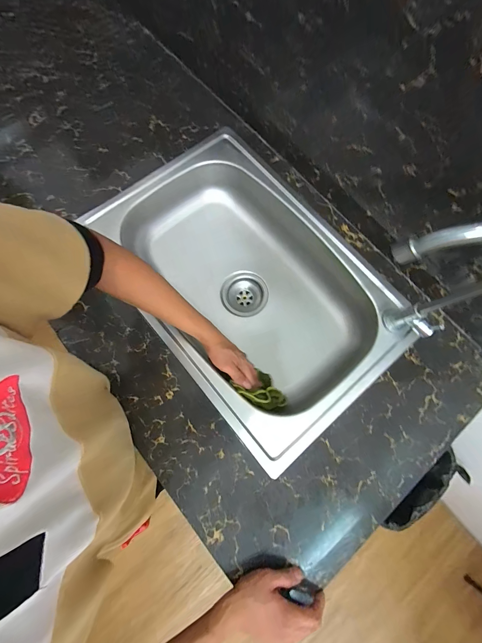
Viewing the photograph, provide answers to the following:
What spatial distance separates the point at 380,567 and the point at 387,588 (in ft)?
0.23

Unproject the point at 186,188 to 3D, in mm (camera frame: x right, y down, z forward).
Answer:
(-123, -296, 597)

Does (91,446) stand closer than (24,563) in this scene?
No

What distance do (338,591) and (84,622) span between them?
1.34 metres

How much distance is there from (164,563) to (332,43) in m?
1.66

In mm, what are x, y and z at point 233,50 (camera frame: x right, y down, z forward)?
(-14, -524, 517)

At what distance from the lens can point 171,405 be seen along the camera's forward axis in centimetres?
46.5

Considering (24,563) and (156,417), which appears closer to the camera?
(24,563)

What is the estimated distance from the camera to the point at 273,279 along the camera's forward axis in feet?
2.20

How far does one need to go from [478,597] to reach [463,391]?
131.4cm

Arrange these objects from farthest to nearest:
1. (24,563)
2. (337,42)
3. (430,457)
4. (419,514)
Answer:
(419,514) > (430,457) > (337,42) > (24,563)

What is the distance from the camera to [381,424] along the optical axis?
0.47 m

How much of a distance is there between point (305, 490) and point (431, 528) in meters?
1.26

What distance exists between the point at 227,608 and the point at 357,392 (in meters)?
0.36

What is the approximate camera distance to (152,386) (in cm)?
47.1

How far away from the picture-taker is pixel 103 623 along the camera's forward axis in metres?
1.02

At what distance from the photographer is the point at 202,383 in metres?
0.47

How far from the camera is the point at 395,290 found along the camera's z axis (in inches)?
20.89

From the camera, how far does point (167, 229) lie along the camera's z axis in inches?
24.34

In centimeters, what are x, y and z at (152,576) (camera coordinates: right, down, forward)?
(-36.3, 105.1, 110.3)

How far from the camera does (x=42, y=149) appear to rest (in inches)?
23.62

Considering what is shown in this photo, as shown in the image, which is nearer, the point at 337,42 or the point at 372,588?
the point at 337,42

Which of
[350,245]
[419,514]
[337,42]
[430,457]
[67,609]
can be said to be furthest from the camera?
[419,514]
